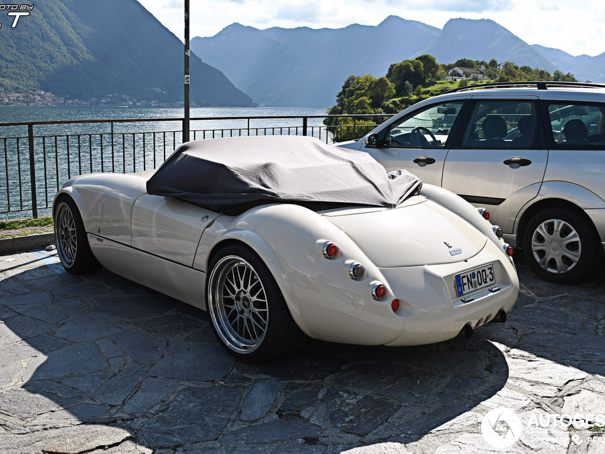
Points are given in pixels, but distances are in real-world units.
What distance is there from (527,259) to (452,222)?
191cm

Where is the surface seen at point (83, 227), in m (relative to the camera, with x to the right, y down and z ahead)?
(-1.98, 0.00, 4.94)

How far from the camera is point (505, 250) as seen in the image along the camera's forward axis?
3916 mm

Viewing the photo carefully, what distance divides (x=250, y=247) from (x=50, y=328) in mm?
1782

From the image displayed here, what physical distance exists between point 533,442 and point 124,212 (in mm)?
3299

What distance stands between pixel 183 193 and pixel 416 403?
2097 mm

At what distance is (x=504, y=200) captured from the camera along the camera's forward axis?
5.37 m

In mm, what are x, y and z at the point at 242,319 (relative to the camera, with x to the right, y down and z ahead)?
(-391, 601, 3543)

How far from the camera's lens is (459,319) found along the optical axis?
316 cm

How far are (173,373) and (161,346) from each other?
1.45 ft

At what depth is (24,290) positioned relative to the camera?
4.84 meters

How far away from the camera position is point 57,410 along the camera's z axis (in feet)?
9.51

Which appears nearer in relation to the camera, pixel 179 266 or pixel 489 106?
pixel 179 266

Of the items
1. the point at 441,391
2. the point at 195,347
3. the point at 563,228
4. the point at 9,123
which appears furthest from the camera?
the point at 9,123

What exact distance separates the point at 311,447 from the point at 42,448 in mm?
1250

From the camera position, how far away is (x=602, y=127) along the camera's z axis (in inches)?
194

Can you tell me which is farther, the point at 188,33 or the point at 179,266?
the point at 188,33

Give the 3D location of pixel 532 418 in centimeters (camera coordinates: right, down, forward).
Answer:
(121, 101, 287)

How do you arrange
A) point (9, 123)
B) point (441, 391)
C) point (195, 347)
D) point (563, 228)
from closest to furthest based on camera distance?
point (441, 391) → point (195, 347) → point (563, 228) → point (9, 123)

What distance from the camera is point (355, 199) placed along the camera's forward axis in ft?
12.3

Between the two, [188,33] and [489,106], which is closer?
[489,106]

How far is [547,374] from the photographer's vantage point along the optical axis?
3370mm

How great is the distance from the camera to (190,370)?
339 cm
